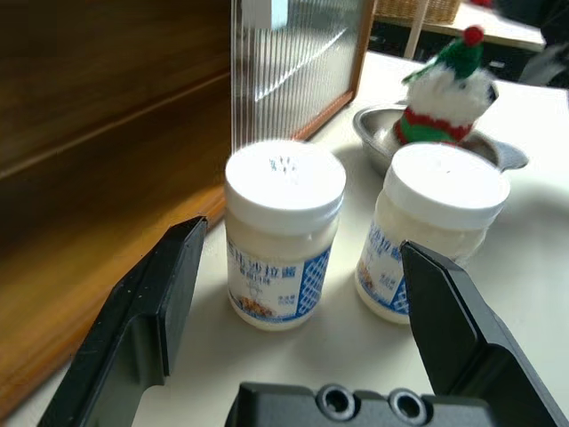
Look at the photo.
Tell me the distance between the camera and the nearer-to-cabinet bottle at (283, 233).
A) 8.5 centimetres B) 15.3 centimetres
B
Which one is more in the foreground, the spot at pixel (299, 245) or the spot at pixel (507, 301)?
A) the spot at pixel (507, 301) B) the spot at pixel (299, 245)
B
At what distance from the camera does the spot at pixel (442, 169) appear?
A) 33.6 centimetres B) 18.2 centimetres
B
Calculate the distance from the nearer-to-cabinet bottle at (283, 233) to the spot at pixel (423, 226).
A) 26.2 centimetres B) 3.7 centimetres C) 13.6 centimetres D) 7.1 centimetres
D
